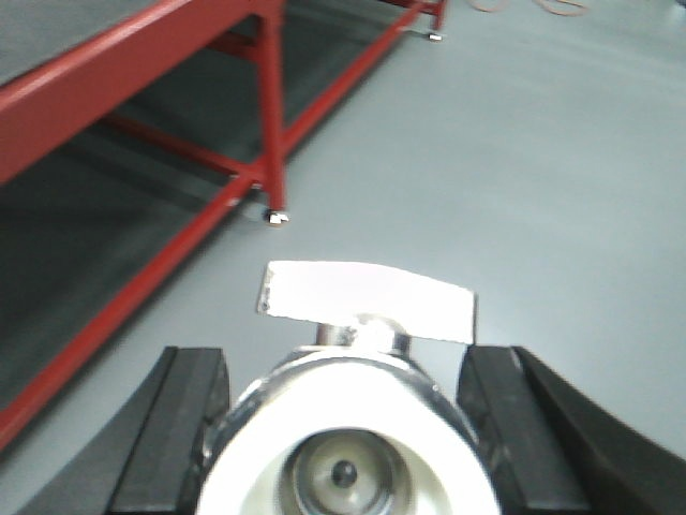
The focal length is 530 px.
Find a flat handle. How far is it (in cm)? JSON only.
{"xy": [371, 300], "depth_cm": 20.8}
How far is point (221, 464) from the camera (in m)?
0.103
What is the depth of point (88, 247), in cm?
154.0
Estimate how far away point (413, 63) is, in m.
2.226
